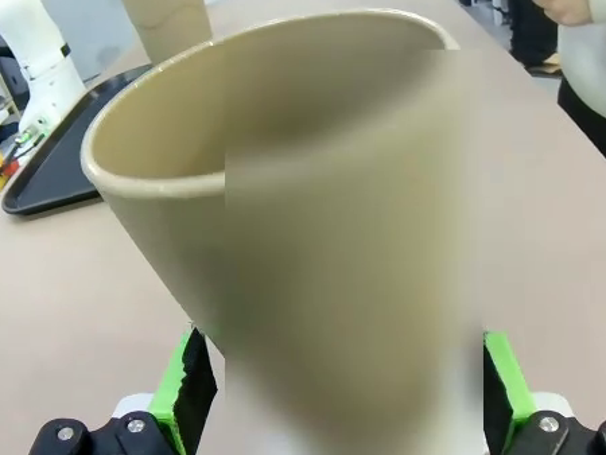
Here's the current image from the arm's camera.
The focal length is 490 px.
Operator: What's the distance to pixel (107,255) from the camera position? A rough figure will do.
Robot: The distance between the lens and pixel (107,255) is 35 centimeters.
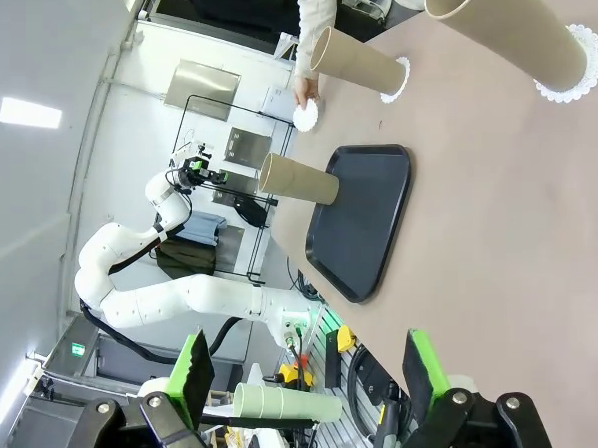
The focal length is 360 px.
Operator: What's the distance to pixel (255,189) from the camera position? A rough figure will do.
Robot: The distance between the lens and pixel (255,189) is 449 centimeters.
